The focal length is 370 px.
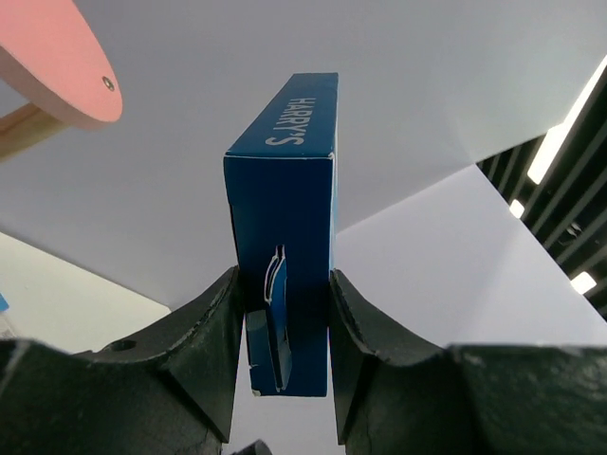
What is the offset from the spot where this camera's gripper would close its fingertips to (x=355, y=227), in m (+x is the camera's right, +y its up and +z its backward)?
(0.153, 0.028, -0.886)

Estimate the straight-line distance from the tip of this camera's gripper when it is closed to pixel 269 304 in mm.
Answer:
29

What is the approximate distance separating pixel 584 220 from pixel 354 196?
2498mm

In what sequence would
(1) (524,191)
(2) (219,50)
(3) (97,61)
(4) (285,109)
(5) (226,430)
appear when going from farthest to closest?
1. (1) (524,191)
2. (2) (219,50)
3. (3) (97,61)
4. (4) (285,109)
5. (5) (226,430)

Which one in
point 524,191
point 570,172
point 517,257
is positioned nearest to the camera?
point 517,257

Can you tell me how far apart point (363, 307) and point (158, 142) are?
0.561 meters

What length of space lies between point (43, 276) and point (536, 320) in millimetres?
1003

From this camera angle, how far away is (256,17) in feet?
1.580

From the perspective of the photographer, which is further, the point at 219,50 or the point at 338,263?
the point at 338,263

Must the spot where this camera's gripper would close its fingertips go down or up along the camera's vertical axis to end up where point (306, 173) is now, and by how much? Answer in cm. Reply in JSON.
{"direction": "up", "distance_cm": 3.4}

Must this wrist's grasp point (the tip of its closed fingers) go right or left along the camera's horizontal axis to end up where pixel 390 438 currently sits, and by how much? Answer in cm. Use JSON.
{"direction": "right", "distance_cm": 1.9}

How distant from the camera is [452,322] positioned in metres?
0.868

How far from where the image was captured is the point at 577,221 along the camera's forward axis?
2647 mm

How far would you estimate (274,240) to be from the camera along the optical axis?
0.411 feet

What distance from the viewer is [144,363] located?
0.055m

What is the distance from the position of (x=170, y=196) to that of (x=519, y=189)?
304.1 cm

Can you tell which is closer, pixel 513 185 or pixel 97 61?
pixel 97 61

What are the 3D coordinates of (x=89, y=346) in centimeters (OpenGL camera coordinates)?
(-38.2, -20.7, -66.5)

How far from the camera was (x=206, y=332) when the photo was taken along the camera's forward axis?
86 mm

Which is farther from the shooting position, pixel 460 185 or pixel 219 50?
pixel 460 185

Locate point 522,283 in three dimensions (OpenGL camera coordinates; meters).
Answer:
(0.518, -0.123, -0.868)

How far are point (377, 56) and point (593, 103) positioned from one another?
2.326 m

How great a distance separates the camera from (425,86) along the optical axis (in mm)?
694

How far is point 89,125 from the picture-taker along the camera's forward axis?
26.2cm

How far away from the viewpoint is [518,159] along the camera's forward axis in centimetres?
288.5

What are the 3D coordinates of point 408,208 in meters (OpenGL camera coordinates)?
(0.291, 0.065, -1.017)

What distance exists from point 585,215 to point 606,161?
1.493 ft
